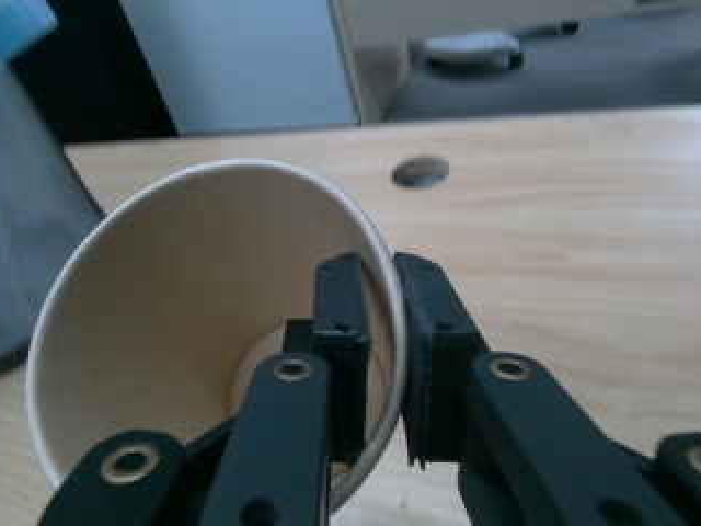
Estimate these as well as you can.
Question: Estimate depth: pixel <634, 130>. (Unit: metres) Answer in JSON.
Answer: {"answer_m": 0.39}

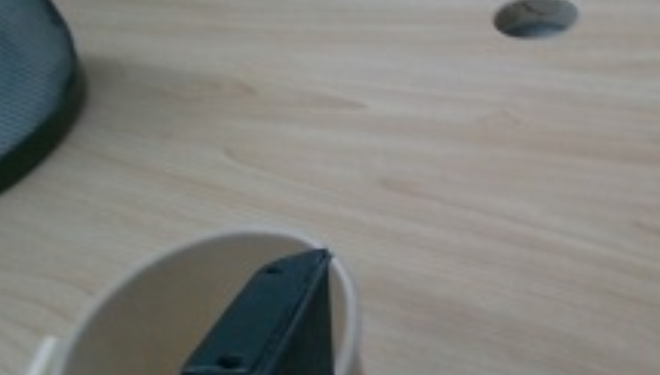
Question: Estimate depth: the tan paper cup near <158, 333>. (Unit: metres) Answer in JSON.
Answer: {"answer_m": 0.20}

